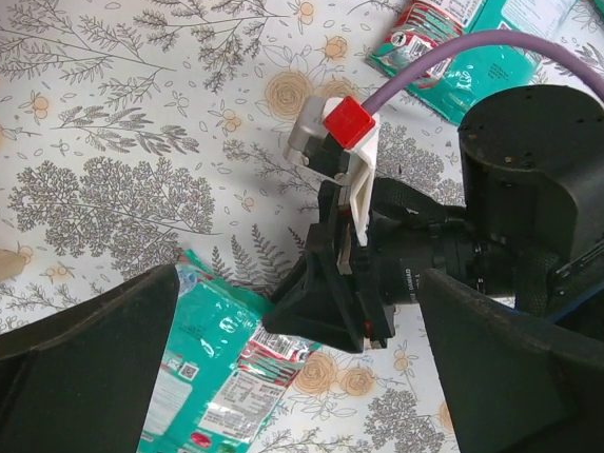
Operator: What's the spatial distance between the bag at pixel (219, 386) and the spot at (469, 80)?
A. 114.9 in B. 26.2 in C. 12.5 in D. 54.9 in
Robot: C
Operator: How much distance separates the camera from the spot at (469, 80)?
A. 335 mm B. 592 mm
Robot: A
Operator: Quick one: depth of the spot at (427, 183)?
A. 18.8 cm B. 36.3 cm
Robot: B
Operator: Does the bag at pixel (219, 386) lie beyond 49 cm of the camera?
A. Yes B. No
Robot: B
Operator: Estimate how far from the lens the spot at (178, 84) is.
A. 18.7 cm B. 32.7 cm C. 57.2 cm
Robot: B
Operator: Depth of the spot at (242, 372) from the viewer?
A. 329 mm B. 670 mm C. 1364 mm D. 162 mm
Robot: A
